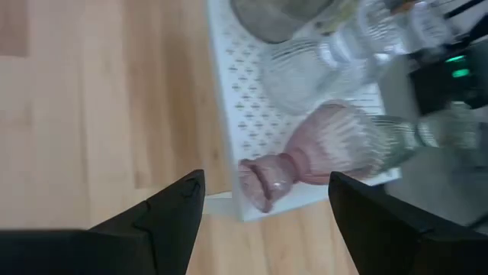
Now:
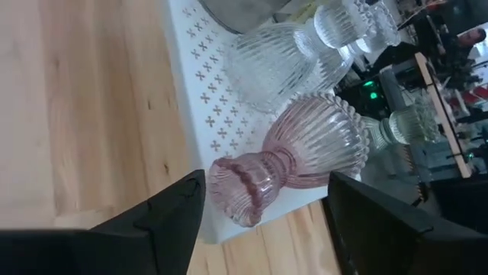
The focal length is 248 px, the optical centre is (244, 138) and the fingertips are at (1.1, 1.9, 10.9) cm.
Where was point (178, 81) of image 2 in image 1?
[217, 93]
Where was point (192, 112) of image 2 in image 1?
[227, 119]
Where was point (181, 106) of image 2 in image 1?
[219, 113]
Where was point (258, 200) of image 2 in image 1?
[269, 194]
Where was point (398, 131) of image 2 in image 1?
[431, 134]
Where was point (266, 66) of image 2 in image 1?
[294, 76]
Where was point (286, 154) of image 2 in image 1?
[304, 156]
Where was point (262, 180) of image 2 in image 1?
[275, 178]
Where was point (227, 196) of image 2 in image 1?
[252, 187]
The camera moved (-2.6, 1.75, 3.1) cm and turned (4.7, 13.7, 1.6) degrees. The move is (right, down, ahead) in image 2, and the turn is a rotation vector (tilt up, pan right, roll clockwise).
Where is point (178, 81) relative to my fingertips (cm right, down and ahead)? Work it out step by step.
Same point in image 1: (217, 93)
Lens distortion: small
Corrected for the turn = (217, 93) rotated by (-4.7, -13.7, -1.6) degrees = (154, 114)
Parallax in y = 114 − 81 = 33 px
Pixels from centre = 114 − 138 = -24 px
Depth = (focal length × move down − pixels from centre × move ahead) / parallax = (248 × 1.75 − (-24) × 3.1) / 33 = (434 − (-74.4)) / 33 = 508.4 / 33 = 15.4 cm
Right of the camera = (x − centre x) × depth / focal length = (178 − 244) × 15.4 / 248 = -4.1 cm
Down from the camera = (y − centre y) × depth / focal length = (81 − 138) × 15.4 / 248 = -3.5 cm
From the fingertips = (right, down, depth) − fingertips = (-4.1, -3.5, 15.4) − (1.1, 1.9, 10.9) = (-5.2, -5.4, 4.5) cm
Is that point where the fingertips would close? no
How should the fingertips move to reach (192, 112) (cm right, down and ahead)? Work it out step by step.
Same point in image 1: (227, 119)
Lens distortion: small
Corrected for the turn = (227, 119) rotated by (-4.7, -13.7, -1.6) degrees = (165, 140)
Parallax in y = 140 − 112 = 28 px
Pixels from centre = 140 − 138 = 2 px
Depth = (focal length × move down − pixels from centre × move ahead) / parallax = (248 × 1.75 − 2 × 3.1) / 28 = (434 − 6.2) / 28 = 427.8 / 28 = 15.3 cm
Right of the camera = (x − centre x) × depth / focal length = (192 − 244) × 15.3 / 248 = -3.2 cm
Down from the camera = (y − centre y) × depth / focal length = (112 − 138) × 15.3 / 248 = -1.6 cm
From the fingertips = (right, down, depth) − fingertips = (-3.2, -1.6, 15.3) − (1.1, 1.9, 10.9) = (-4.3, -3.5, 4.4) cm
Is that point where the fingertips would close? no
